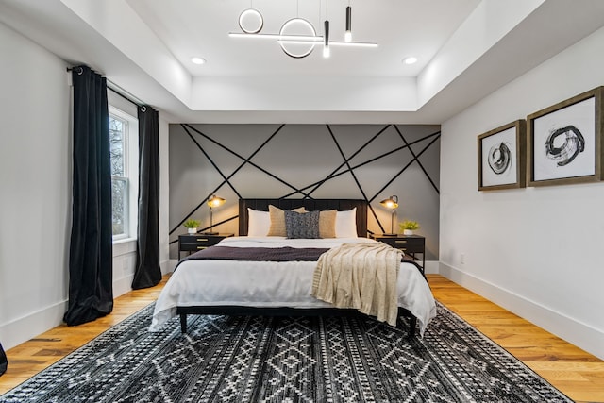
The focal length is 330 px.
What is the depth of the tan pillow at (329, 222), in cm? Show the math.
Opposite edges: (328, 210), (327, 238)
Physical size ≈ 38.1 cm
Apparent size = √((328 - 327)² + (238 - 210)²) = 28 px
Depth = focal length × physical size / apparent size = 330 × 38.1 / 28 = 449.0 cm
